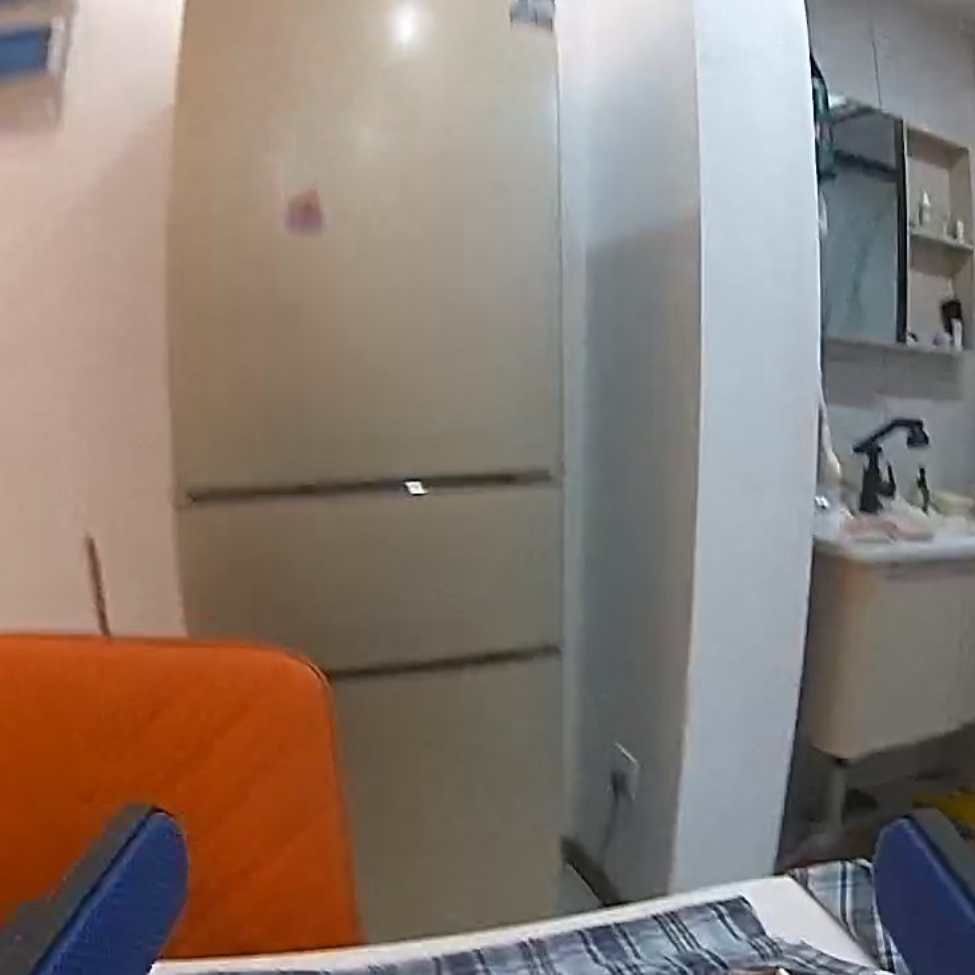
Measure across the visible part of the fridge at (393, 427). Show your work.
Real span ~ 50.9 cm
Edges: (174, 431), (563, 424)
Span in pixels = sqrt((563 - 174)**2 + (431 - 424)**2) = 389 px
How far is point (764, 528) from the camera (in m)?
1.320
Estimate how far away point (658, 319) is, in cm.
134.1
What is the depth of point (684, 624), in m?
1.343
